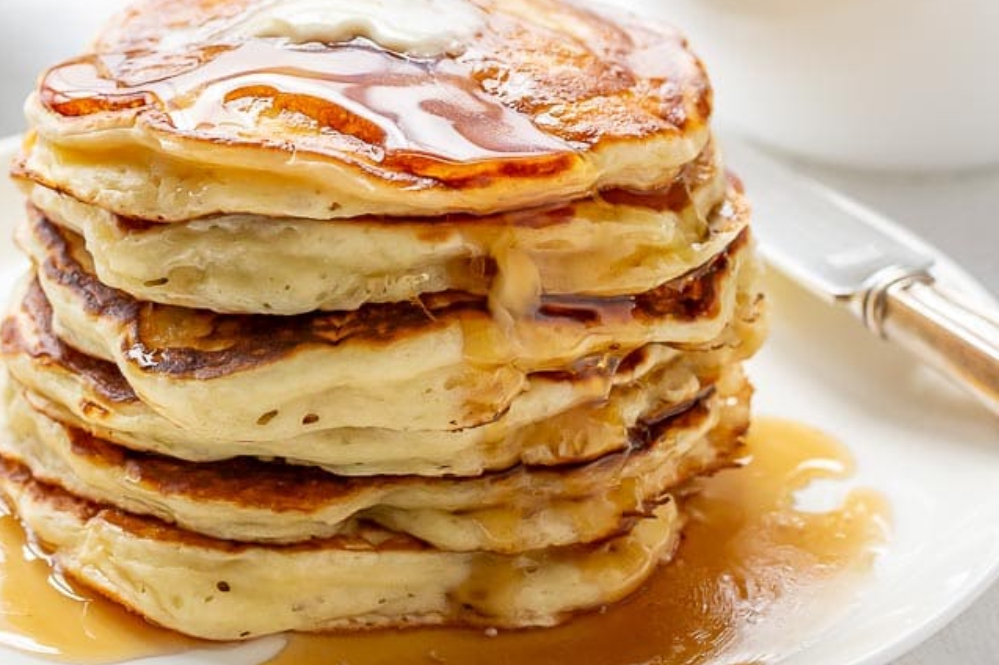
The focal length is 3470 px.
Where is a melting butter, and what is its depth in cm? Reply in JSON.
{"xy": [369, 14], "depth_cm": 48.2}
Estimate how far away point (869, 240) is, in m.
0.527
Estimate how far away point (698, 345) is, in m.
0.480
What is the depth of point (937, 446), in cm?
49.3
